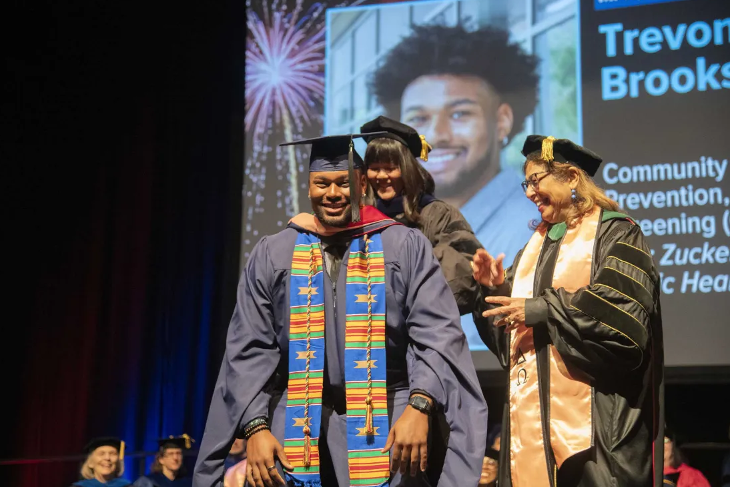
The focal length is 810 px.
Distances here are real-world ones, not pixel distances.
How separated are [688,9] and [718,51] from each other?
0.34 m

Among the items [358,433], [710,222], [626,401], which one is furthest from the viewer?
[710,222]

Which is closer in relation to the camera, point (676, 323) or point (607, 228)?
point (607, 228)

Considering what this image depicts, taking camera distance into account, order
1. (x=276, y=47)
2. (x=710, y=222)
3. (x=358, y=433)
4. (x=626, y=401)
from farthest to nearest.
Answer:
(x=276, y=47) → (x=710, y=222) → (x=626, y=401) → (x=358, y=433)

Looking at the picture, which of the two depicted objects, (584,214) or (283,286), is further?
(584,214)

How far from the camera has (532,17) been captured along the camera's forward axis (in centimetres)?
560

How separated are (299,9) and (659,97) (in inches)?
106

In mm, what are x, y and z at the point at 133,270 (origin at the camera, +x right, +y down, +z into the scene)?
(-1888, 220, 6614)

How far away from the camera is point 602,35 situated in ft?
17.8

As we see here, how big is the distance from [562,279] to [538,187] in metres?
0.37

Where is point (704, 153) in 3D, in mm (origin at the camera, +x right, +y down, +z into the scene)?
(2153, -570, 5159)

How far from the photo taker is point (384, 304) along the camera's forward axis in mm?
2488

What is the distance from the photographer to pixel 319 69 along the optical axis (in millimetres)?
5988

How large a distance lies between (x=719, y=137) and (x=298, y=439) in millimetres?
3889

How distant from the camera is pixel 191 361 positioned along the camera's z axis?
6760 mm

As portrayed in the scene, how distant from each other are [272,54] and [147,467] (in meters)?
3.58

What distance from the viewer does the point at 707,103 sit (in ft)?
17.0

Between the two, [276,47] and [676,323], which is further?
[276,47]

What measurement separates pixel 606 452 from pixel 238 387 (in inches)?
49.3

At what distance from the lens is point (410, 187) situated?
11.5 ft

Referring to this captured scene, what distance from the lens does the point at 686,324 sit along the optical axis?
5062 mm

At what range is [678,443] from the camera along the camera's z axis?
574 cm

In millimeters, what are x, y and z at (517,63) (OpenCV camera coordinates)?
(1044, -1236, 5562)
